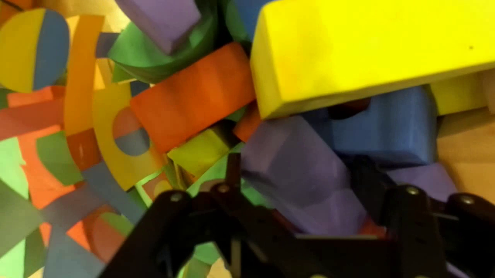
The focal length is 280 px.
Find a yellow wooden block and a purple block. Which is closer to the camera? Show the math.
Yellow wooden block: pixel (342, 51), depth: about 10.3 cm
Purple block: pixel (294, 170), depth: about 15.2 cm
Comparison: 10.3 < 15.2
Closer: yellow wooden block
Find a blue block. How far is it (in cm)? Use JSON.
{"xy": [389, 133], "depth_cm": 14.5}
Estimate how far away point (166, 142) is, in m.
0.17
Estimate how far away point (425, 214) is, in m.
0.10
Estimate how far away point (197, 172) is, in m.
0.20
